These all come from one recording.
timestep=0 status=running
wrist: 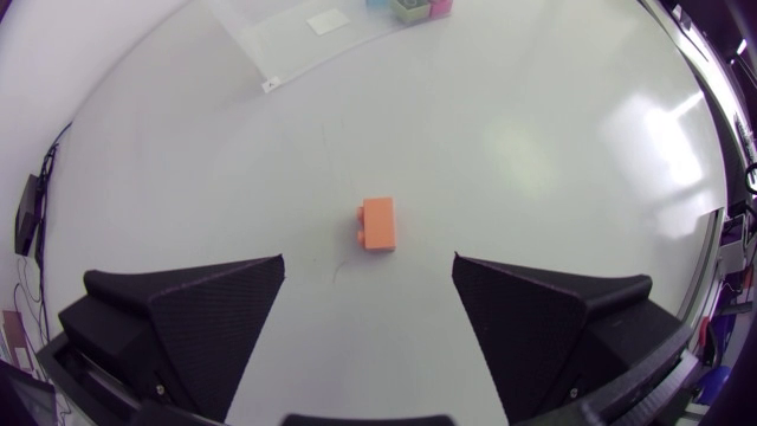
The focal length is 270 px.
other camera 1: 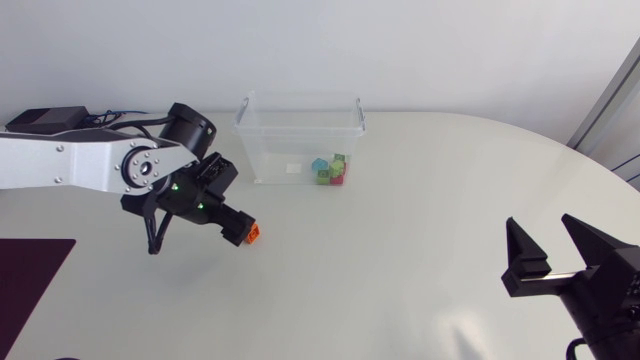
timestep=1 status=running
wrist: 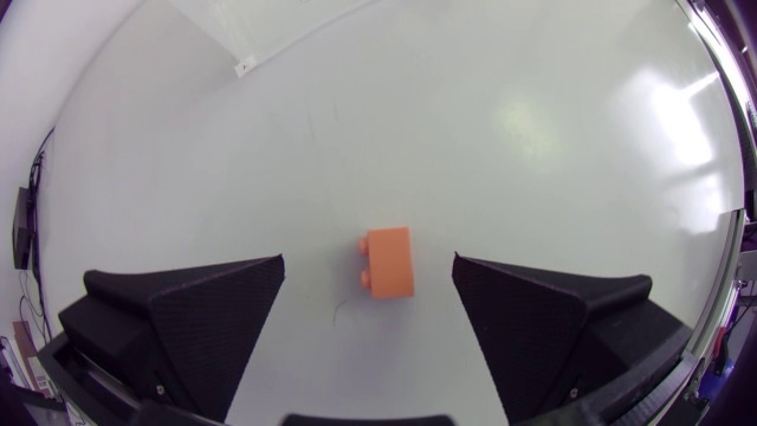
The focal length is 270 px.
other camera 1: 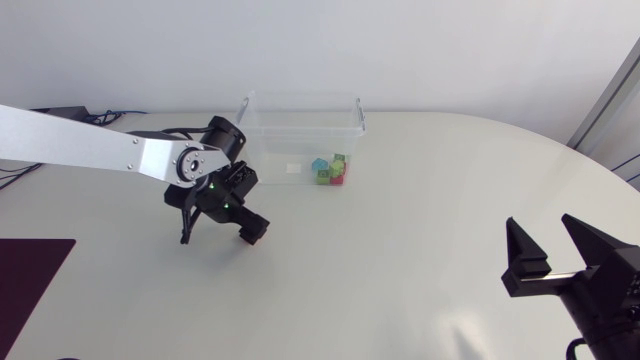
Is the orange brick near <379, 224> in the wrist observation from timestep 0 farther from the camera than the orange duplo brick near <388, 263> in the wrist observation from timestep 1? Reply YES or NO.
YES
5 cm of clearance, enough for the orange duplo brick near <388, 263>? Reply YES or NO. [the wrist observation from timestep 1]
YES
